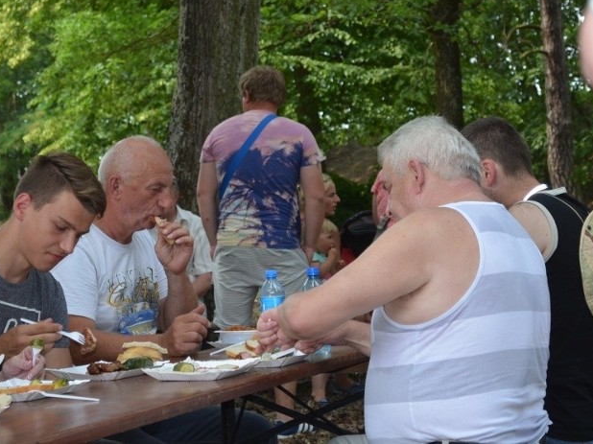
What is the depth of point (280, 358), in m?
3.866
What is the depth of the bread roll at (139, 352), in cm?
397.5
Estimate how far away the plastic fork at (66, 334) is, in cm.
378.1
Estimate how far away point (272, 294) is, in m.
4.723
